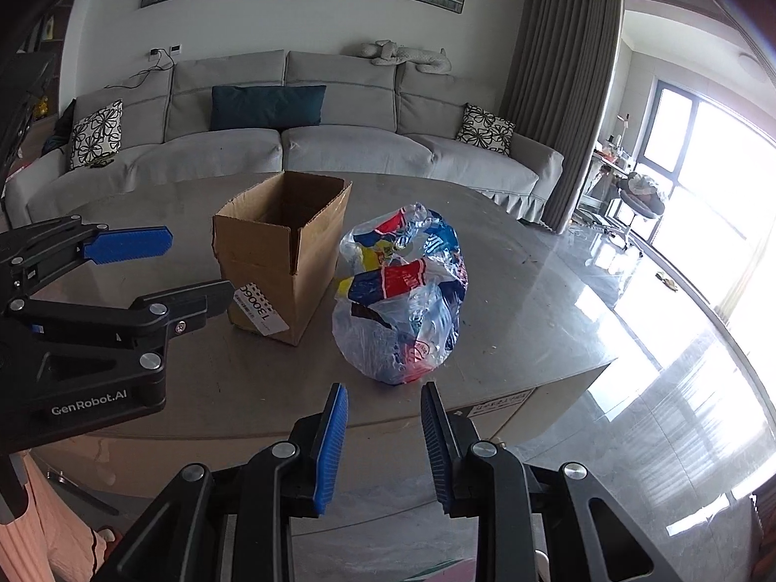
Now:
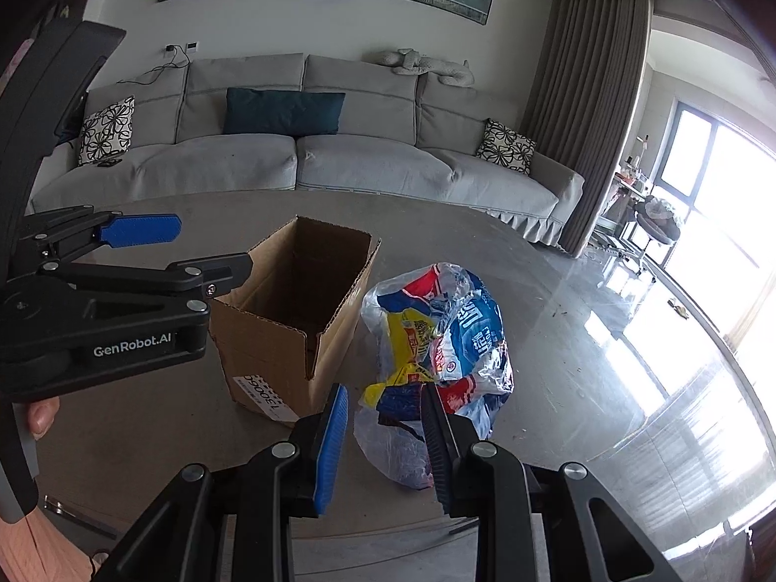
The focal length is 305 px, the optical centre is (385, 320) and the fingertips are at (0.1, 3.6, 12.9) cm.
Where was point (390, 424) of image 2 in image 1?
[361, 314]
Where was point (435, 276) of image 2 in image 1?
[401, 215]
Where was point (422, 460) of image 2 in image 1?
[391, 348]
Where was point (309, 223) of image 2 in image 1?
[294, 174]
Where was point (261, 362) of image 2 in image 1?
[254, 266]
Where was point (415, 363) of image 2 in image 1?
[381, 265]
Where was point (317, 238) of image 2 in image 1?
[301, 186]
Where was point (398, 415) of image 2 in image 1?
[365, 299]
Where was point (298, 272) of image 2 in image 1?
[285, 216]
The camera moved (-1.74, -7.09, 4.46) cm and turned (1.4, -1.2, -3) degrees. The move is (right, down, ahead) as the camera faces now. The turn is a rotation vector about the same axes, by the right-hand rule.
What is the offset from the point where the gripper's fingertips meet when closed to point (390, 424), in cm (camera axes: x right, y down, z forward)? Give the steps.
Same point in image 1: (361, 314)
Lens distortion: small
Corrected for the turn = (361, 314) rotated by (-1.4, 1.2, 3) degrees = (368, 320)
Parallax in y = 320 - 424 = -104 px
Pixels from centre = 320 - 320 = 0 px
Depth = (focal length * move down - pixels from centre * move ahead) / parallax = (305 * (-7.09) - 0 * 4.46) / (-104) = (-2162.45 - 0) / (-104) = -2162.45 / (-104) = 20.8 cm
Right of the camera ~ 0.3 cm
Down from the camera ~ 7.4 cm
Offset = (right, down, depth) - fingertips = (0.3, 7.4, 20.8) - (0.1, 3.6, 12.9) = (0.2, 3.8, 7.9) cm
Is that point where the fingertips would close? no
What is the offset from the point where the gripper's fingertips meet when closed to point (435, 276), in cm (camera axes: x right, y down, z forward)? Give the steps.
Same point in image 1: (401, 215)
Lens distortion: too large to triangulate
Depth ~ 30.8 cm
Right of the camera = (x - centre x) * depth / focal length = (435 - 385) * 30.8 / 305 = 5.0 cm
Down from the camera = (y - centre y) * depth / focal length = (276 - 320) * 30.8 / 305 = -4.4 cm
Offset = (right, down, depth) - fingertips = (5.0, -4.4, 30.8) - (0.1, 3.6, 12.9) = (4.9, -8.0, 17.9) cm
Is that point where the fingertips would close? no
